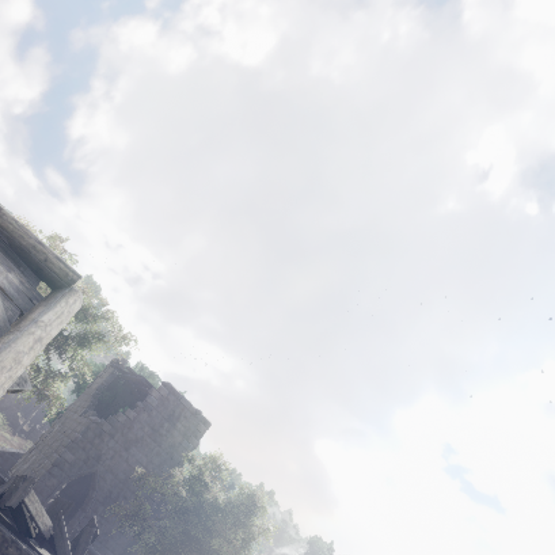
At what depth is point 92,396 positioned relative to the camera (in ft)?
89.3

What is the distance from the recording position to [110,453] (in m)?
24.3

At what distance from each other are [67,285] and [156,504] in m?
23.9

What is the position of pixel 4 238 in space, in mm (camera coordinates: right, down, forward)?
(-4143, -628, 6505)

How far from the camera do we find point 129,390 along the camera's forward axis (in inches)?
1210

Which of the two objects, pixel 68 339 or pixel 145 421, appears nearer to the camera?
pixel 68 339

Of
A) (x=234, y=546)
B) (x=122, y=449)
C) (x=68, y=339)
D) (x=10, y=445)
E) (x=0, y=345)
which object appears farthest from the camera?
(x=10, y=445)

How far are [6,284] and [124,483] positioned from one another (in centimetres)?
2232

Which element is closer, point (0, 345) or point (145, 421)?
point (0, 345)

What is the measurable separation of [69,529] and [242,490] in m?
8.90

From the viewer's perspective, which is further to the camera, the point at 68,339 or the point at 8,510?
the point at 68,339

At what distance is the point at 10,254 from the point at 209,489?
17292 millimetres

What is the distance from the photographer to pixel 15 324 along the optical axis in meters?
5.20

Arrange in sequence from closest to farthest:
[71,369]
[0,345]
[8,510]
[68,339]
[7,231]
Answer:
[0,345] < [7,231] < [8,510] < [68,339] < [71,369]

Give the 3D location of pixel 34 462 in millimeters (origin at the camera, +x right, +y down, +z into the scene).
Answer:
(-13279, 9849, 24664)

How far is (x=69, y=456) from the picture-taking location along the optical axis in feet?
75.8

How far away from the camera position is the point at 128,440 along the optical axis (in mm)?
24954

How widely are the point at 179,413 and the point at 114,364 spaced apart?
5.86 m

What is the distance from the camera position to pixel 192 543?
18536 millimetres

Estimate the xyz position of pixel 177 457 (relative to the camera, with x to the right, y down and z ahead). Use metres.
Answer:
(-5.93, 10.31, 26.46)

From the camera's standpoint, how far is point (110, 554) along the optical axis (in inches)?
936

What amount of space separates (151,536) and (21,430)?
41912 mm

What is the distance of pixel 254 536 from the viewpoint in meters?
19.4
